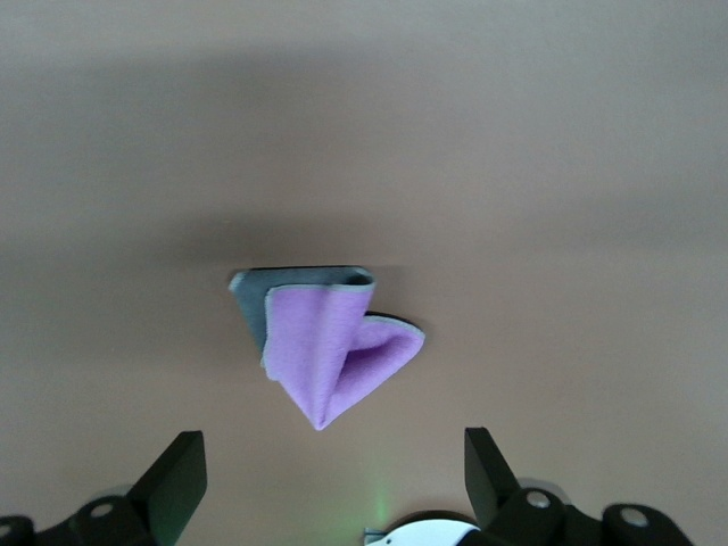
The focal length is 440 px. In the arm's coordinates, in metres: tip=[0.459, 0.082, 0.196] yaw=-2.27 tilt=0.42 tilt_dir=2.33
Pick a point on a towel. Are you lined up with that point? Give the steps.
Towel: at (330, 352)
Where the gripper would land: (362, 220)
Offset right in the picture ≈ -0.025 m
Offset up in the picture ≈ -0.095 m
Picture right, in the arm's axes = (cos(yaw), sin(yaw)) = (cos(-2.27), sin(-2.27)) = (-0.644, -0.765)
Picture up, in the arm's axes = (-sin(yaw), cos(yaw)) = (0.765, -0.644)
Move = offset right × picture right + offset up × picture up = -0.025 × (-0.644, -0.765) + (-0.095) × (0.765, -0.644) = (-0.057, 0.080) m
Target = tip + move = (0.459, 0.082) + (-0.057, 0.080) = (0.402, 0.162) m
Length of the move = √((-0.057)² + 0.080²) = 0.098 m
Lined up (within 0.02 m)? 0.098 ≥ 0.02, so no
